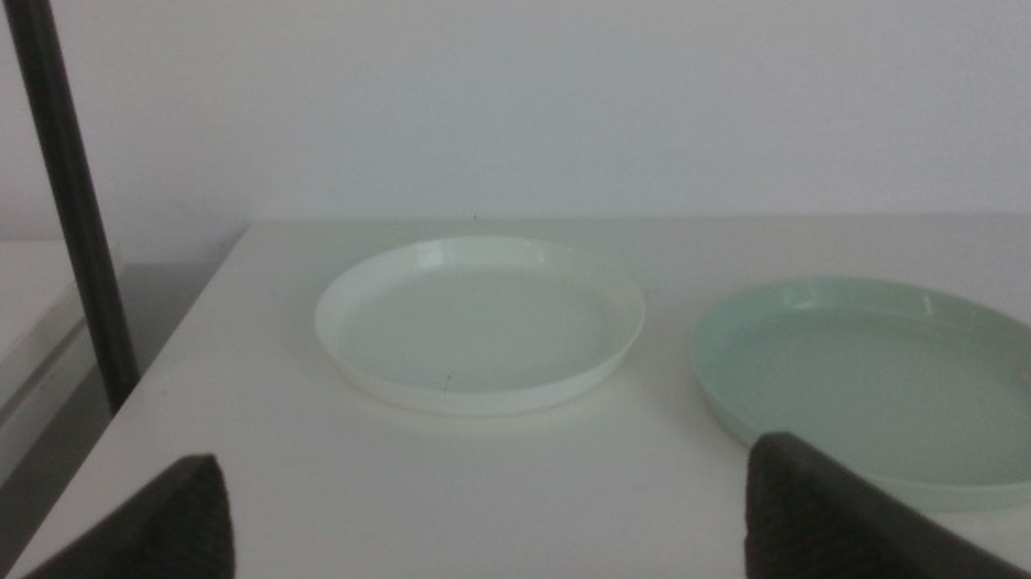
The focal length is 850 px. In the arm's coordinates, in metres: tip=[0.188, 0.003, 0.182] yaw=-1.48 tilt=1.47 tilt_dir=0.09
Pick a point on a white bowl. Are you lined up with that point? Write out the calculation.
White bowl: at (482, 319)
Where the gripper would land, going straight down: below the image
Offset right in the image: about 0.008 m
Offset up in the image: about 0.366 m
Image right, in the arm's axes = (cos(yaw), sin(yaw)) = (cos(-1.48), sin(-1.48)) = (0.091, -0.996)
Image up, in the arm's axes = (-sin(yaw), cos(yaw)) = (0.996, 0.091)
Move = offset right * image right + offset up * image up = 0.008 * (0.091, -0.996) + 0.366 * (0.996, 0.091) = (0.365, 0.025) m
Target = tip + move = (0.188, 0.003) + (0.365, 0.025) = (0.553, 0.028) m
Distance to move = sqrt(0.365^2 + 0.025^2) = 0.366 m
Lined up (within 0.02 m)? 0.366 >= 0.02, so no
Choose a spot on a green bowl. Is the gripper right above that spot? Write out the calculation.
Green bowl: at (891, 383)
Where the gripper would land, going straight down: below the image
Offset right in the image: about 0.225 m
Offset up in the image: about 0.292 m
Image right, in the arm's axes = (cos(yaw), sin(yaw)) = (cos(-1.48), sin(-1.48)) = (0.091, -0.996)
Image up, in the arm's axes = (-sin(yaw), cos(yaw)) = (0.996, 0.091)
Move = offset right * image right + offset up * image up = 0.225 * (0.091, -0.996) + 0.292 * (0.996, 0.091) = (0.311, -0.198) m
Target = tip + move = (0.188, 0.003) + (0.311, -0.198) = (0.499, -0.195) m
Distance to move = sqrt(0.311^2 + (-0.198)^2) = 0.369 m
Lined up (within 0.02 m)? 0.369 >= 0.02, so no
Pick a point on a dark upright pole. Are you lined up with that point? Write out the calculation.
Dark upright pole: at (66, 165)
Where the gripper would land, going straight down: below the image
Offset right in the image: about -0.199 m
Offset up in the image: about 0.310 m
Image right, in the arm's axes = (cos(yaw), sin(yaw)) = (cos(-1.48), sin(-1.48)) = (0.091, -0.996)
Image up, in the arm's axes = (-sin(yaw), cos(yaw)) = (0.996, 0.091)
Move = offset right * image right + offset up * image up = -0.199 * (0.091, -0.996) + 0.310 * (0.996, 0.091) = (0.291, 0.226) m
Target = tip + move = (0.188, 0.003) + (0.291, 0.226) = (0.479, 0.229) m
Distance to move = sqrt(0.291^2 + 0.226^2) = 0.368 m
Lined up (within 0.02 m)? 0.368 >= 0.02, so no
